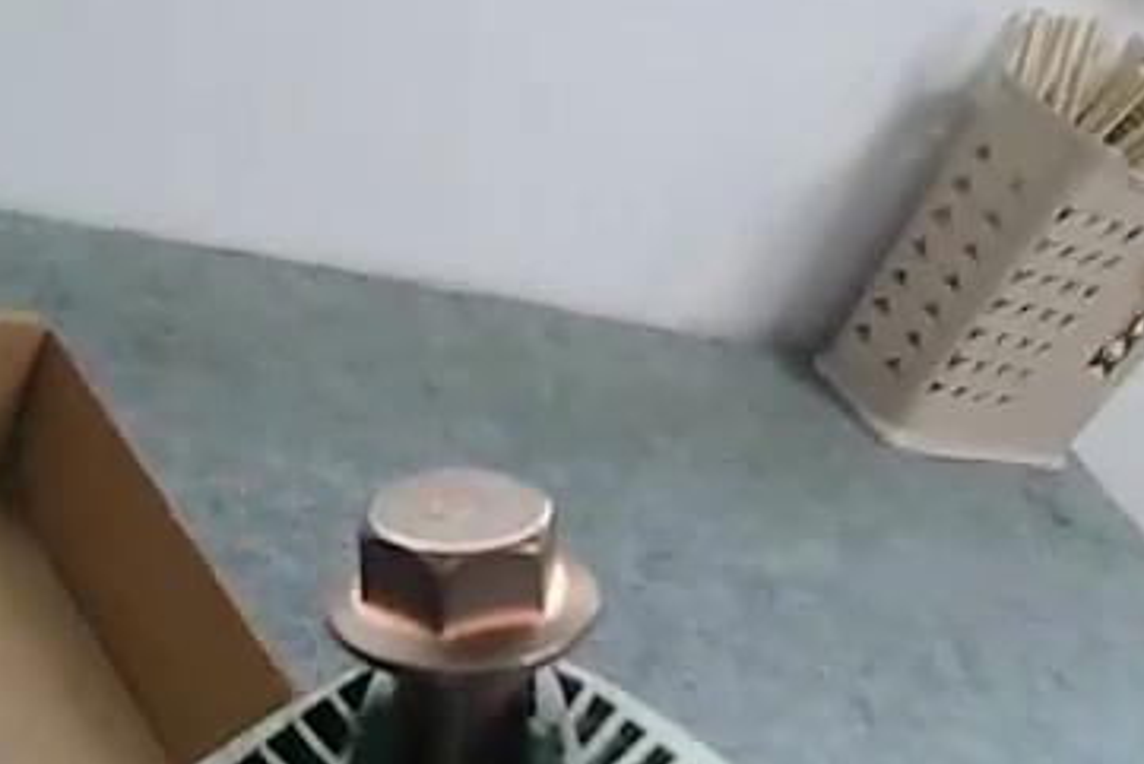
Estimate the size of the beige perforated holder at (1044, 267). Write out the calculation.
Real span ≈ 15.4 cm
Edge pixels: (937, 454), (1123, 158)
Apparent span = √((1123 - 937)² + (454 - 158)²) = 350 px
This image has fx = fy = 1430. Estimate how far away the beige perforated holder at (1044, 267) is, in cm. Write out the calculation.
Distance from the camera = focal length × real span / apparent span = 1430 × 15.4 / 350 = 62.9 cm
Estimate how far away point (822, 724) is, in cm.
46.9
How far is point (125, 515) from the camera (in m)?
0.34
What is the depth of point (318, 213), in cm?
53.5
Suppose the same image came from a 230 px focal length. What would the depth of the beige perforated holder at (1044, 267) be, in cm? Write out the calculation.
Distance from the camera = focal length × real span / apparent span = 230 × 15.4 / 350 = 10.1 cm
